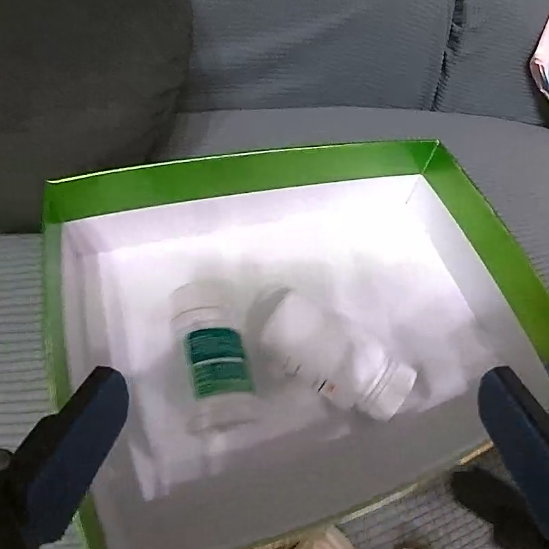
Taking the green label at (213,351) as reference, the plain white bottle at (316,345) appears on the right side in the photo.
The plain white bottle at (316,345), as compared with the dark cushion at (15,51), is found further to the right in the image.
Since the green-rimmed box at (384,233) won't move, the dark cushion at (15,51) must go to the right in the image to meet it.
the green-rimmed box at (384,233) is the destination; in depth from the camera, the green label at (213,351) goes farther
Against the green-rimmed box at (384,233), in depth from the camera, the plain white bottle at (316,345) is closer.
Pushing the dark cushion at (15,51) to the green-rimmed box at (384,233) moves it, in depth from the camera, farther
